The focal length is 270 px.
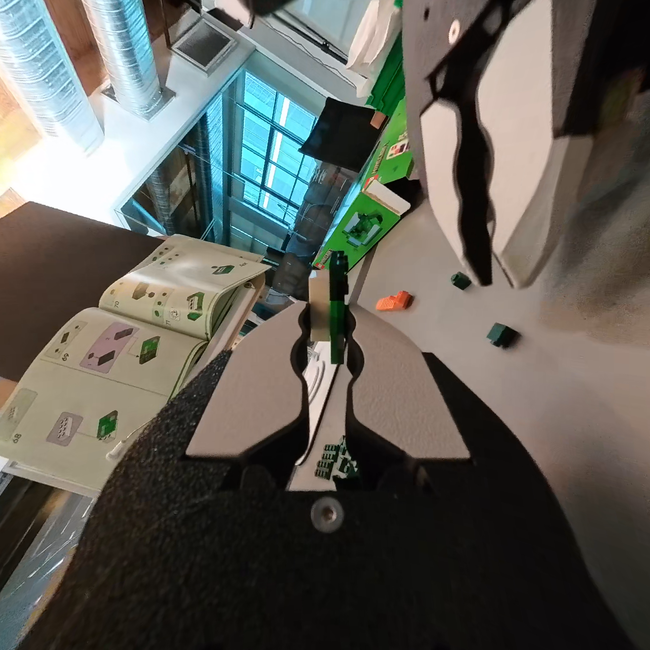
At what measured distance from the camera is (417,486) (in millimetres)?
63

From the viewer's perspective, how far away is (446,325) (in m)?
0.200

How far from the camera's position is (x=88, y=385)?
1.064 ft

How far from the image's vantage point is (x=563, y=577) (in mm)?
45

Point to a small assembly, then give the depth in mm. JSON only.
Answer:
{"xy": [336, 316], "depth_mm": 120}

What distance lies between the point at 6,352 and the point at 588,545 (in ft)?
1.802

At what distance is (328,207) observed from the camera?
375.7 cm

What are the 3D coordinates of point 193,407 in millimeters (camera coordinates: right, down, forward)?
(-36, 22, 74)

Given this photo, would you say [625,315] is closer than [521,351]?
Yes

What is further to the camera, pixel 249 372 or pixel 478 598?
pixel 249 372

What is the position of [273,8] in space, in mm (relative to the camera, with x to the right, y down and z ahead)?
(-20, -122, 105)

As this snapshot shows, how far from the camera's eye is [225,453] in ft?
0.208

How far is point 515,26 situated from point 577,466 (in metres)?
0.149

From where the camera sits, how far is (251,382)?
8.2cm

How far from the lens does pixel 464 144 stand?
0.404 feet

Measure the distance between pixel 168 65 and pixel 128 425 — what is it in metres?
4.219

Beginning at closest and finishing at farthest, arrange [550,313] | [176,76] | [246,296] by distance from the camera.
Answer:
[550,313] < [246,296] < [176,76]

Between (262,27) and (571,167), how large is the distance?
4.955 metres
